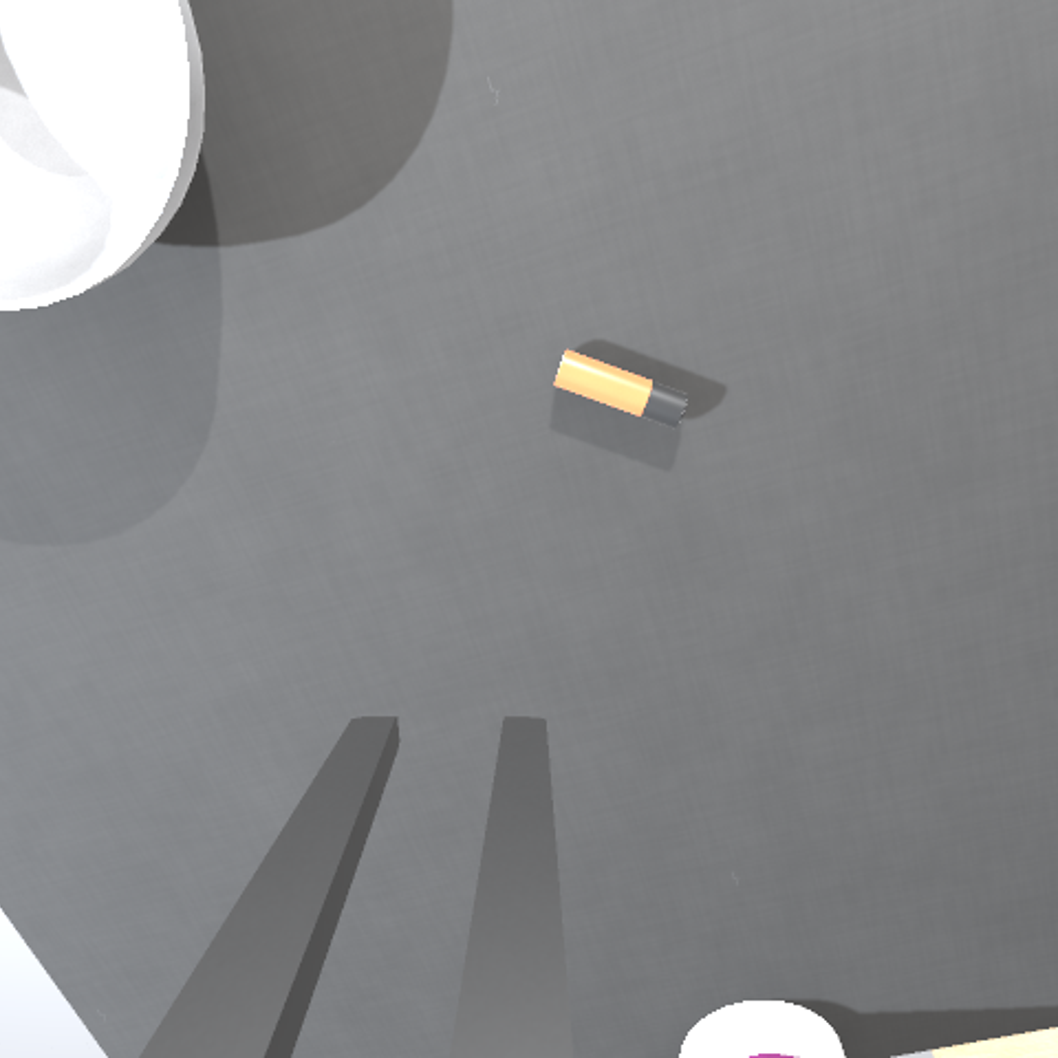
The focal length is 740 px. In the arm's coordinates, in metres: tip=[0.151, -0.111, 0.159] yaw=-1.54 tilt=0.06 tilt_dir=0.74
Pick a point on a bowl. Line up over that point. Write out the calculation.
Bowl: pixel (31, 142)
Going straight down, the gripper lands at: (546, 457)
Gap right in the picture ≈ -0.184 m
Gap up in the picture ≈ 0.115 m
Picture right, in the arm's axes = (cos(yaw), sin(yaw)) = (cos(-1.54), sin(-1.54)) = (0.031, -1.000)
Picture up, in the arm's axes = (-sin(yaw), cos(yaw)) = (1.000, 0.031)
Move = gap right × picture right + gap up × picture up = -0.184 × (0.031, -1.000) + 0.115 × (1.000, 0.031) = (0.109, 0.188) m
Goal = tip + move = (0.151, -0.111) + (0.109, 0.188) = (0.260, 0.077) m
Distance to move = √(0.109² + 0.188²) = 0.217 m
Lined up to begin with (within 0.02 m)? 0.217 ≥ 0.02, so no
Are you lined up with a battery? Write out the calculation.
Battery: pixel (620, 389)
Going straight down, the gripper lands at: (546, 457)
Gap right in the picture ≈ 0.030 m
Gap up in the picture ≈ 0.030 m
Picture right, in the arm's axes = (cos(yaw), sin(yaw)) = (cos(-1.54), sin(-1.54)) = (0.031, -1.000)
Picture up, in the arm's axes = (-sin(yaw), cos(yaw)) = (1.000, 0.031)
Move = gap right × picture right + gap up × picture up = 0.030 × (0.031, -1.000) + 0.030 × (1.000, 0.031) = (0.031, -0.029) m
Goal = tip + move = (0.151, -0.111) + (0.031, -0.029) = (0.182, -0.140) m
Distance to move = √(0.031² + (-0.029)²) = 0.042 m
Lined up (within 0.02 m)? 0.042 ≥ 0.02, so no
